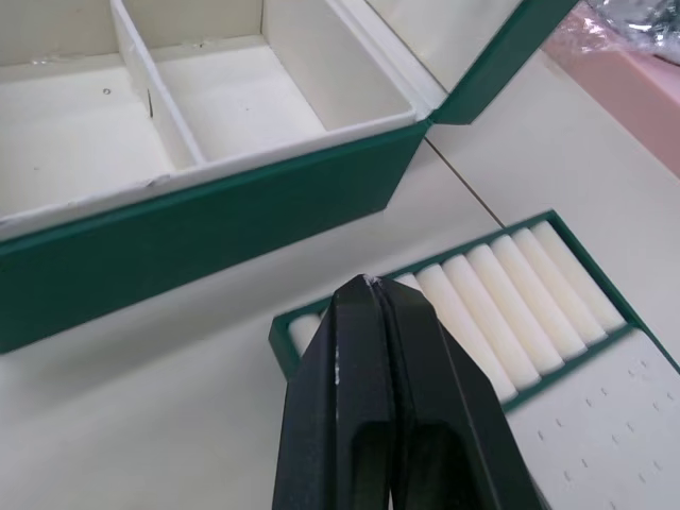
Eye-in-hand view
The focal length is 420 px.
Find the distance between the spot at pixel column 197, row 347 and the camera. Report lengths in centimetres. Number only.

15.9

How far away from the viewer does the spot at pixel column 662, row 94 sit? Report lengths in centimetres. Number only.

28.4

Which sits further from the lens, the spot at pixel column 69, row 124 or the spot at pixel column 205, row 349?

spot at pixel column 69, row 124

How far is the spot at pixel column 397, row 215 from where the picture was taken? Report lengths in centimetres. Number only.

21.5

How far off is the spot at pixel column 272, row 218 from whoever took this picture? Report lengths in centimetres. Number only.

15.8

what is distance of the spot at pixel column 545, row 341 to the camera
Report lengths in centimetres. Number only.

17.6

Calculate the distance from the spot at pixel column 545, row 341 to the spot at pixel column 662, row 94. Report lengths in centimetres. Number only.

23.0

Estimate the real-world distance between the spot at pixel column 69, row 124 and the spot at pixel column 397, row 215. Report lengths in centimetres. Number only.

16.0

